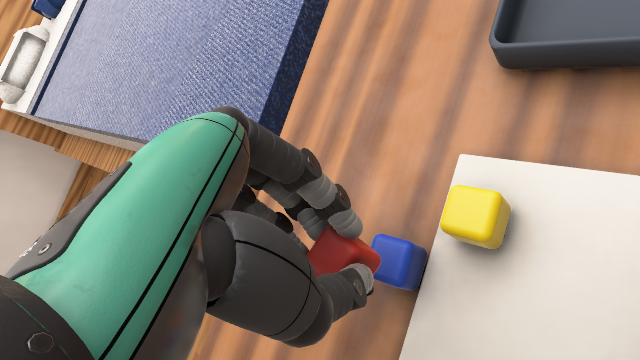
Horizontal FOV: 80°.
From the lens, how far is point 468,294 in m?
0.21

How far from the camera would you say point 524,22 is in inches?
9.75

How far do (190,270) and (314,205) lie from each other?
0.10m

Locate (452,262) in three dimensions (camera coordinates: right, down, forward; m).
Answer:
(0.077, 0.048, 0.224)

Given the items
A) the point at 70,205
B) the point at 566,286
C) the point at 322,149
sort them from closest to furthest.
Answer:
the point at 566,286 < the point at 322,149 < the point at 70,205

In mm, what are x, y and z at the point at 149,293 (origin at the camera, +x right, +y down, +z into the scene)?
(-33, 22, 75)

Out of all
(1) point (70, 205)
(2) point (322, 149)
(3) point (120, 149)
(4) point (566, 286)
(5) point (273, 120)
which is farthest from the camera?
(1) point (70, 205)

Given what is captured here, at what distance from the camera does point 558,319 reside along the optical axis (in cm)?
18.6

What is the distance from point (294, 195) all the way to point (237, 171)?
8.2cm

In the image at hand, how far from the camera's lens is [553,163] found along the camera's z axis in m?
0.22

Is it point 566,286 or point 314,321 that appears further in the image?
point 566,286

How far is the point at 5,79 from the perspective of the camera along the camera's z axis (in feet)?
5.57

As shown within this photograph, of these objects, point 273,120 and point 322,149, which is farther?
point 273,120

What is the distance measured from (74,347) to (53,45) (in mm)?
2058

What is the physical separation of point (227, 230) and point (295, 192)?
0.10 metres

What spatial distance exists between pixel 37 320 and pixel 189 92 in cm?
86.8

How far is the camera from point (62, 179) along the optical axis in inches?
96.89

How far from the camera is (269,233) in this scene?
10.5 centimetres

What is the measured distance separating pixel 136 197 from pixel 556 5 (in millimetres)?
266

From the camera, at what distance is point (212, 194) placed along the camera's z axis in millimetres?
103

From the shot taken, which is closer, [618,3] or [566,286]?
[566,286]

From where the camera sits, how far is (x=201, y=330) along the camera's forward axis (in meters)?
1.47

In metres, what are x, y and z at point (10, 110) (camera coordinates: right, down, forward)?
(-1.462, -0.328, 1.819)
